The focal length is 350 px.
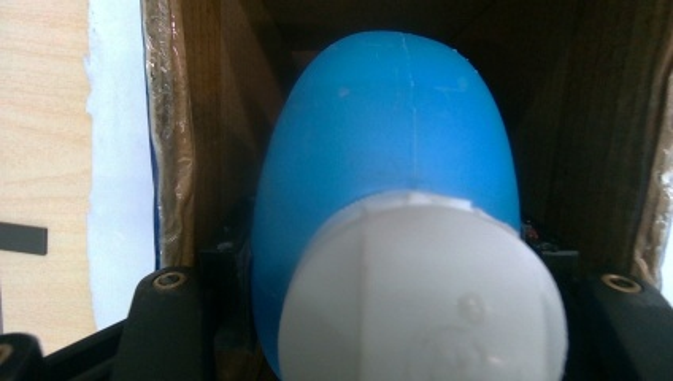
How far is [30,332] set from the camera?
10.52 inches

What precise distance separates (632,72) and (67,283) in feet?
1.124

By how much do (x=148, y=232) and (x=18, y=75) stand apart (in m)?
0.142

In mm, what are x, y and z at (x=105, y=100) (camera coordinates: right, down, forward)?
(-155, -61, 229)

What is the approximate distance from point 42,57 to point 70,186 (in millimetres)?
90

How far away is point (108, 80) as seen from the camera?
22.7 cm

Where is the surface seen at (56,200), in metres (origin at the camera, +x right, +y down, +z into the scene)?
(-0.207, 0.007, 0.252)

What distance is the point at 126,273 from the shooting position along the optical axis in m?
0.244

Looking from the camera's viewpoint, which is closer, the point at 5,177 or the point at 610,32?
the point at 610,32

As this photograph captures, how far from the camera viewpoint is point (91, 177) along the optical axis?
0.813 feet

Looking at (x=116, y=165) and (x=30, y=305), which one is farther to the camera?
(x=30, y=305)

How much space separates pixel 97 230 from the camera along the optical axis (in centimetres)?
24.1

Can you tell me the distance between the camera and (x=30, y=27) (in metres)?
0.234

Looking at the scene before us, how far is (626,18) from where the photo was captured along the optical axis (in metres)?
0.078

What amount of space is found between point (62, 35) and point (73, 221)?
13.1cm

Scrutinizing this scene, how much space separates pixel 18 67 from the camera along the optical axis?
0.239 meters

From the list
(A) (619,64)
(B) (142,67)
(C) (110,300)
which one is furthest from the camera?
(C) (110,300)
